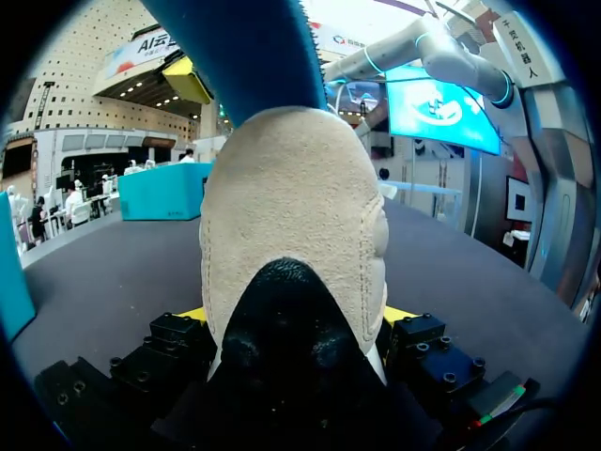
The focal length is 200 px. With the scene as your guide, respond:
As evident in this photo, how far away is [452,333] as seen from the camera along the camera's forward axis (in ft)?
0.332

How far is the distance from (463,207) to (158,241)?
2114 mm

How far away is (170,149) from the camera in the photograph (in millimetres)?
5657

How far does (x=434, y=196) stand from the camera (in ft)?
8.331

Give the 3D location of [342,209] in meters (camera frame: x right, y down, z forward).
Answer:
(0.013, -0.006, 0.059)

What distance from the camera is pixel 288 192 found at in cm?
5.9

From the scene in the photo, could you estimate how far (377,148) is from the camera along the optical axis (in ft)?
17.479

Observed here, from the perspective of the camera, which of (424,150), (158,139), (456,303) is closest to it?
(456,303)

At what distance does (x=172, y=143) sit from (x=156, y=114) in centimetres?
152.5

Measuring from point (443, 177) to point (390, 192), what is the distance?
7.623ft

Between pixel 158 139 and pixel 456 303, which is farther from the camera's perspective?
pixel 158 139

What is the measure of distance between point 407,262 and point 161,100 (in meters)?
8.496

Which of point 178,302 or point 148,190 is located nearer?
point 178,302

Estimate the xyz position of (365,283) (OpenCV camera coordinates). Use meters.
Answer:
(0.021, 0.017, 0.059)

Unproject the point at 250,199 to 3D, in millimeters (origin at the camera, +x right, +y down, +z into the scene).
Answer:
(-15, -10, 60)

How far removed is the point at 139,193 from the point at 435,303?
2.136 feet

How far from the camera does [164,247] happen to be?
0.265 meters

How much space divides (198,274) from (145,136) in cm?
774.1

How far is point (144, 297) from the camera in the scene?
0.142 metres

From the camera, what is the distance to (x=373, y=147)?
5.427 m

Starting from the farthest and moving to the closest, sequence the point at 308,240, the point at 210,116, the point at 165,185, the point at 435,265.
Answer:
the point at 210,116, the point at 165,185, the point at 435,265, the point at 308,240

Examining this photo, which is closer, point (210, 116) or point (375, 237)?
point (375, 237)

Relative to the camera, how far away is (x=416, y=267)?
0.208 meters
